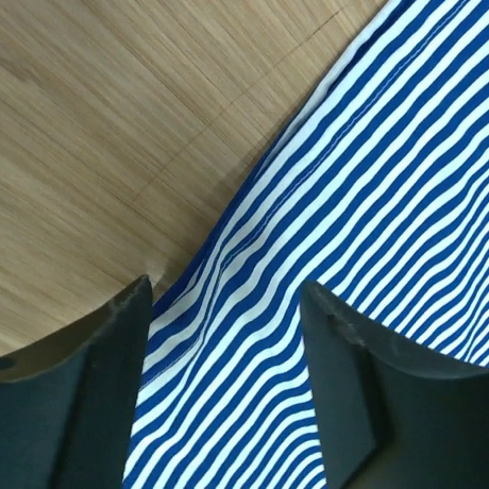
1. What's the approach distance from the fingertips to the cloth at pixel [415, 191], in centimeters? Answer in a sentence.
Moving straight along its axis, the tool tip reaches the level of the cloth at pixel [415, 191] after 5.3 cm.
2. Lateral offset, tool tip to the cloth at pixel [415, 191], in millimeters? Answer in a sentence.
With respect to the gripper tips, the lateral displacement of the cloth at pixel [415, 191] is 83 mm right.
